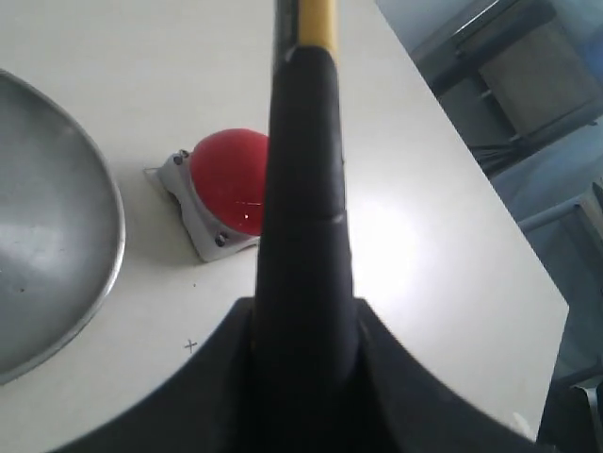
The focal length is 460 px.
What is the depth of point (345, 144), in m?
0.58
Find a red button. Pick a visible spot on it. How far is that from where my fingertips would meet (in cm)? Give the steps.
Where the fingertips would meet: at (306, 329), depth ≈ 12.0 cm
Red button: at (229, 159), depth ≈ 33.2 cm
Forward = object depth - fingertip depth = 33.2 - 12.0 = 21.2 cm
Right of the fingertips ≈ -5.2 cm
Down from the fingertips ≈ -6.5 cm
Total distance = √(forward² + right² + down²) = √(21.2² + (-5.2)² + (-6.5)²) = 22.8 cm
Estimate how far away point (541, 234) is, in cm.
231.7
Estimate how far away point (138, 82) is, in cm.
39.8
